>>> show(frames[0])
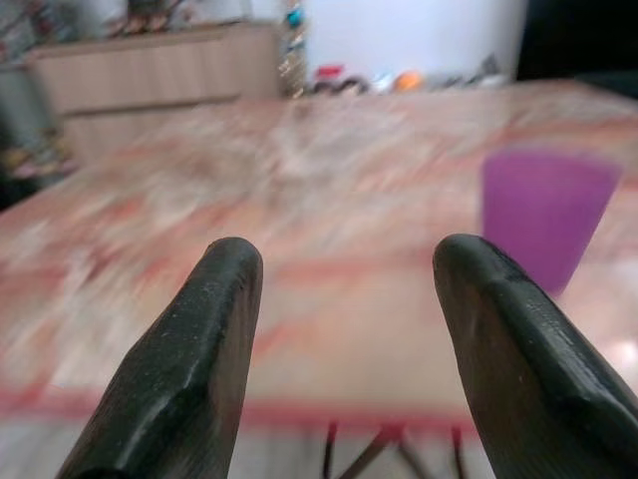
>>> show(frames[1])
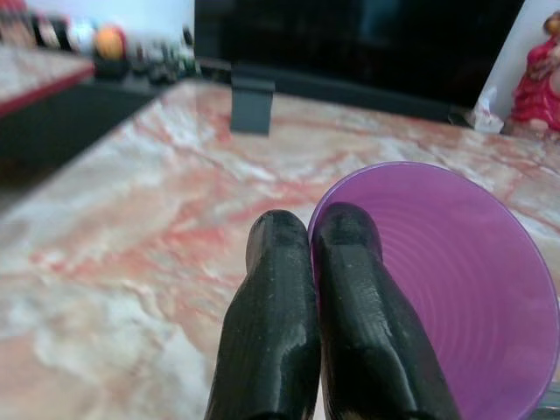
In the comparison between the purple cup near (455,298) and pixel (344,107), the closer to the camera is the purple cup near (455,298).
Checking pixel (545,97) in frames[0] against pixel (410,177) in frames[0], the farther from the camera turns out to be pixel (545,97) in frames[0].
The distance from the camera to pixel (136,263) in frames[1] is 31 centimeters.
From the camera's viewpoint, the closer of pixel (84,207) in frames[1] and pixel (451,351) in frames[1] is pixel (451,351) in frames[1].
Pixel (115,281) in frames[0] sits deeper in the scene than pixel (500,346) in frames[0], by 26 centimeters.
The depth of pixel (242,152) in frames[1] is 52 centimeters.
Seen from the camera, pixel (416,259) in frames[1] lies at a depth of 13 centimeters.
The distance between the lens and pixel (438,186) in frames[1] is 12 centimeters.
